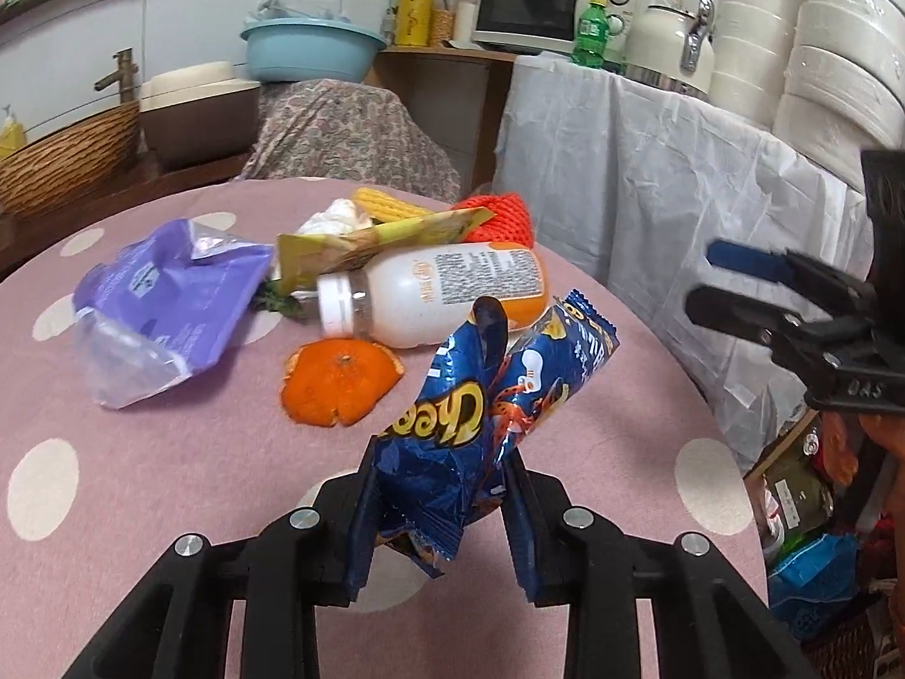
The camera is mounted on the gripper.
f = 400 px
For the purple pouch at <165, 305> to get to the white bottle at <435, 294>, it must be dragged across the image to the right.
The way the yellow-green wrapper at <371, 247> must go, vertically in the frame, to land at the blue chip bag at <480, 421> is down.
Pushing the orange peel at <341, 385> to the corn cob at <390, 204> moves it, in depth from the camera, farther
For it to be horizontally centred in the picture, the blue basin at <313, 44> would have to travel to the right.
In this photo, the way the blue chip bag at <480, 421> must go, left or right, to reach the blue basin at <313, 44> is left.
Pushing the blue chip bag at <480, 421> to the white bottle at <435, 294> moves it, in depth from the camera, farther
